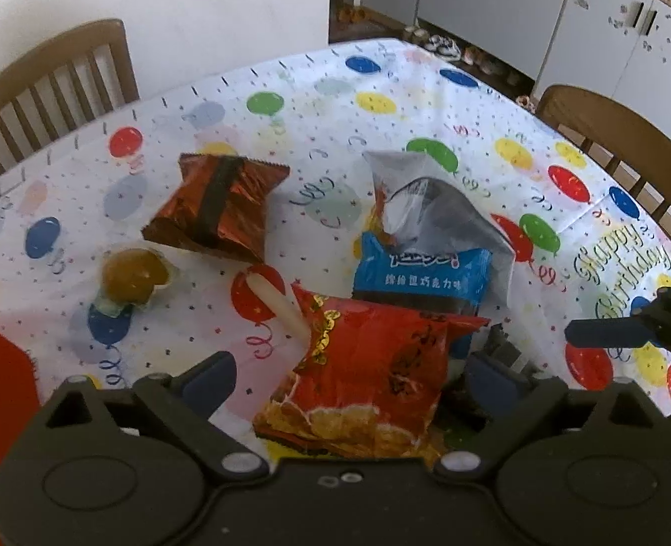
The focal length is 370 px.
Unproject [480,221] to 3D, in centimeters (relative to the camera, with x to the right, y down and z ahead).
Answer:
(8.4, -3.0, 20.2)

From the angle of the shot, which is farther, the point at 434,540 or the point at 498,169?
the point at 498,169

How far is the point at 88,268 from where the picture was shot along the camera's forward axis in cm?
23.4

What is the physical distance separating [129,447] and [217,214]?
0.168 metres

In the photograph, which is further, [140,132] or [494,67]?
[494,67]

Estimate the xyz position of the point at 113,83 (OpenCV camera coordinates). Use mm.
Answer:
(-538, -448, 689)

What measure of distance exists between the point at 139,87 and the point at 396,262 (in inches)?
39.21

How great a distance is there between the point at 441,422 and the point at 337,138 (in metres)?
0.247

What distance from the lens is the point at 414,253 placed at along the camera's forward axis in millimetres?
201

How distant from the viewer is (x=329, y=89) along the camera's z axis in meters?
0.363

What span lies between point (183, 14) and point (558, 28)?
1636 millimetres

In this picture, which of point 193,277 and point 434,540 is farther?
point 193,277

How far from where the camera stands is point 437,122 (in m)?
0.338

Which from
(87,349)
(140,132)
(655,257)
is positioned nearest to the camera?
(87,349)

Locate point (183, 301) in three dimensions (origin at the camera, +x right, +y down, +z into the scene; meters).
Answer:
(-0.097, 0.018, 0.224)

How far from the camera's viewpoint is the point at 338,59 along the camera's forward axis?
0.405m

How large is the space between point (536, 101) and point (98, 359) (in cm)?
209.7

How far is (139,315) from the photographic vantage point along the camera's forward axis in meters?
0.216

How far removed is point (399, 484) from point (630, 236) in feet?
1.143

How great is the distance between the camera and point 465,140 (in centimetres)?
32.5

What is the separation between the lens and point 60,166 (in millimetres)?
297

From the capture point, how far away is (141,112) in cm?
34.2

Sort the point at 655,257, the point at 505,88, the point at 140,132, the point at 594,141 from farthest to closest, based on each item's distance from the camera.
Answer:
the point at 505,88 → the point at 594,141 → the point at 140,132 → the point at 655,257
